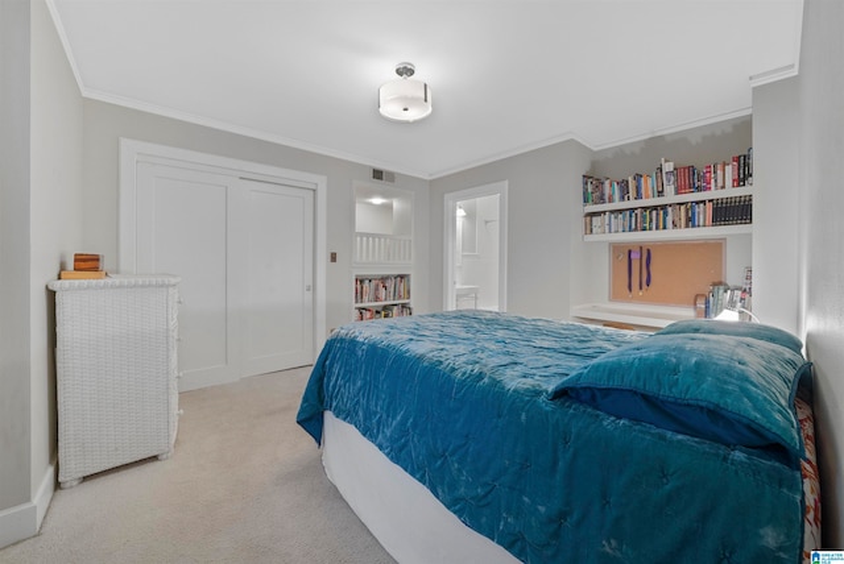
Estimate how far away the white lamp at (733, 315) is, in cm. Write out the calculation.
Opposite edges: (712, 318), (760, 321)
Actual size ~ 29.8 cm
Size in pixels = sqrt((760 - 712)**2 + (321 - 318)**2) = 48 px
Focal length ~ 360 px
Depth = focal length * actual size / size in pixels = 360 * 29.8 / 48 = 223.5 cm
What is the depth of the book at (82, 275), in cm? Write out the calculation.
Opposite edges: (58, 275), (106, 275)
Actual size ~ 25.6 cm
Size in pixels = 106 - 58 = 48 px
Depth = focal length * actual size / size in pixels = 360 * 25.6 / 48 = 192.0 cm
